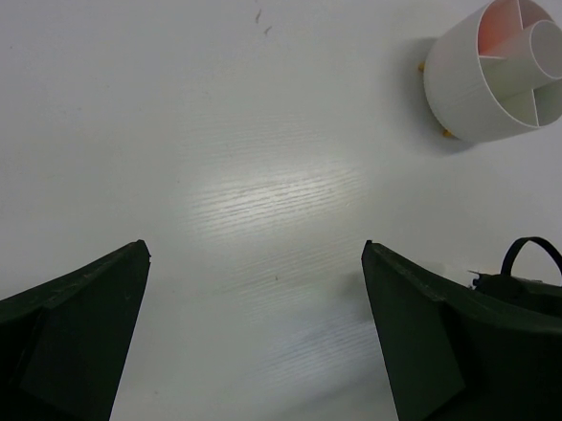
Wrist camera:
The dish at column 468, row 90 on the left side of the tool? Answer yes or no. no
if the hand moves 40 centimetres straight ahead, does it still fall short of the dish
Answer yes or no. no
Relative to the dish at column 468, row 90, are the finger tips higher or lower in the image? lower
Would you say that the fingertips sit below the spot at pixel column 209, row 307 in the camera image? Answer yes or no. no
